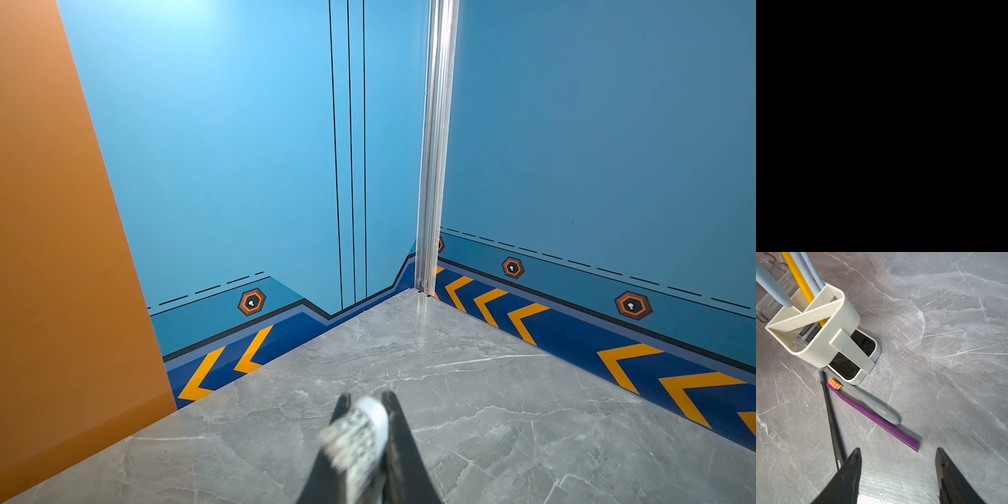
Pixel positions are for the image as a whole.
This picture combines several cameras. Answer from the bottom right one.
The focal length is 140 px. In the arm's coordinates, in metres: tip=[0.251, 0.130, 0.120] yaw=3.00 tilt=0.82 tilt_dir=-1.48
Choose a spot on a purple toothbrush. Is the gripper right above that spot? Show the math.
Purple toothbrush: pixel (875, 417)
Spot straight below the gripper: (916, 441)
Offset right in the image ~ -0.060 m
Offset up in the image ~ 0.028 m
Image right, in the arm's axes = (cos(yaw), sin(yaw)) = (cos(3.00), sin(3.00)) = (-0.990, 0.141)
Image up, in the arm's axes = (-sin(yaw), cos(yaw)) = (-0.141, -0.990)
Move = offset right * image right + offset up * image up = -0.060 * (-0.990, 0.141) + 0.028 * (-0.141, -0.990) = (0.055, -0.036) m
Goal = tip + move = (0.251, 0.130) + (0.055, -0.036) = (0.306, 0.094) m
Length of the move = sqrt(0.055**2 + (-0.036)**2) = 0.066 m
Lined up (within 0.02 m)? 0.066 >= 0.02, so no
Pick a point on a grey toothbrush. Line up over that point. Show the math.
Grey toothbrush: pixel (875, 404)
Spot straight below the gripper: (916, 441)
Offset right in the image ~ -0.062 m
Offset up in the image ~ 0.047 m
Image right, in the arm's axes = (cos(yaw), sin(yaw)) = (cos(3.00), sin(3.00)) = (-0.990, 0.141)
Image up, in the arm's axes = (-sin(yaw), cos(yaw)) = (-0.141, -0.990)
Move = offset right * image right + offset up * image up = -0.062 * (-0.990, 0.141) + 0.047 * (-0.141, -0.990) = (0.055, -0.055) m
Goal = tip + move = (0.251, 0.130) + (0.055, -0.055) = (0.306, 0.075) m
Length of the move = sqrt(0.055**2 + (-0.055)**2) = 0.078 m
Lined up to begin with (within 0.02 m)? 0.078 >= 0.02, so no
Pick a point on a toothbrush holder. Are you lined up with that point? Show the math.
Toothbrush holder: pixel (840, 315)
Spot straight below the gripper: (916, 441)
Offset right in the image ~ -0.064 m
Offset up in the image ~ 0.118 m
Image right, in the arm's axes = (cos(yaw), sin(yaw)) = (cos(3.00), sin(3.00)) = (-0.990, 0.141)
Image up, in the arm's axes = (-sin(yaw), cos(yaw)) = (-0.141, -0.990)
Move = offset right * image right + offset up * image up = -0.064 * (-0.990, 0.141) + 0.118 * (-0.141, -0.990) = (0.047, -0.126) m
Goal = tip + move = (0.251, 0.130) + (0.047, -0.126) = (0.298, 0.004) m
Length of the move = sqrt(0.047**2 + (-0.126)**2) = 0.134 m
Lined up (within 0.02 m)? 0.134 >= 0.02, so no
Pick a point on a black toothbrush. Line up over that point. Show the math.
Black toothbrush: pixel (831, 422)
Spot straight below the gripper: (916, 441)
Offset right in the image ~ -0.136 m
Offset up in the image ~ 0.021 m
Image right, in the arm's axes = (cos(yaw), sin(yaw)) = (cos(3.00), sin(3.00)) = (-0.990, 0.141)
Image up, in the arm's axes = (-sin(yaw), cos(yaw)) = (-0.141, -0.990)
Move = offset right * image right + offset up * image up = -0.136 * (-0.990, 0.141) + 0.021 * (-0.141, -0.990) = (0.132, -0.040) m
Goal = tip + move = (0.251, 0.130) + (0.132, -0.040) = (0.383, 0.090) m
Length of the move = sqrt(0.132**2 + (-0.040)**2) = 0.138 m
Lined up to begin with (within 0.02 m)? 0.138 >= 0.02, so no
